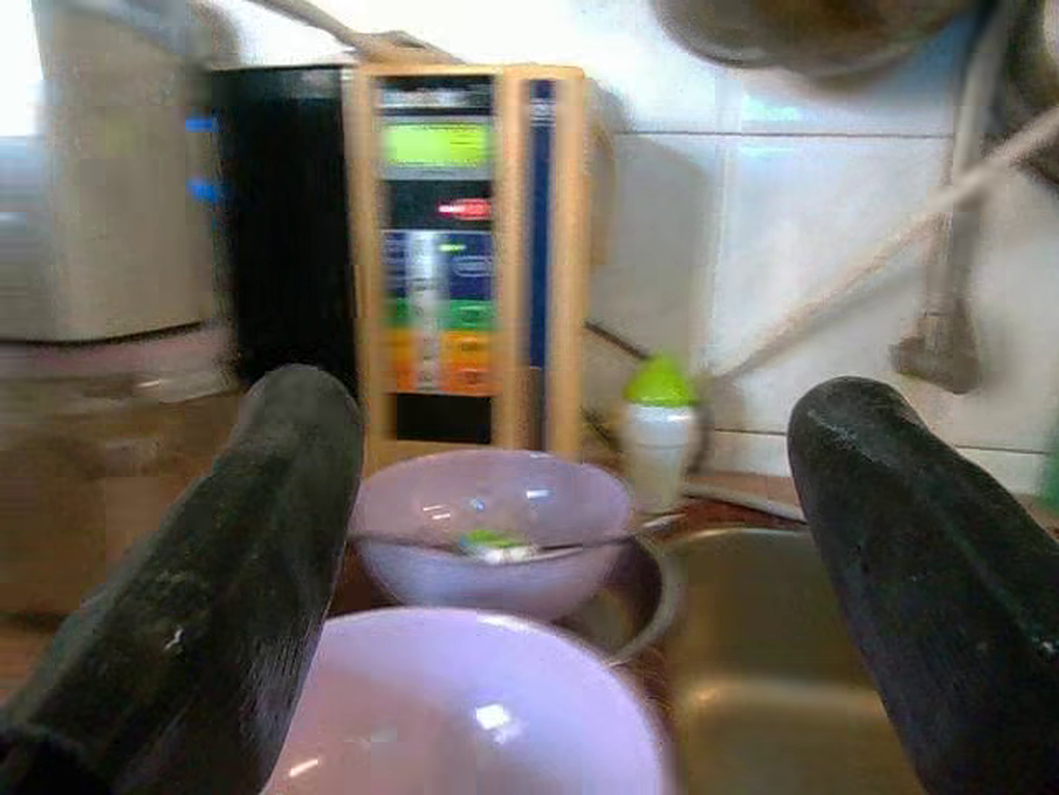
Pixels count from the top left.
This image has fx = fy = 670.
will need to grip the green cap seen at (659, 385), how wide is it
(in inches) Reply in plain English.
Measured across, the green cap seen at (659, 385) comes to 1.6 in.
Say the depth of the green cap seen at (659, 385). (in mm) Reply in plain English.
The distance between the lens and the green cap seen at (659, 385) is 460 mm.
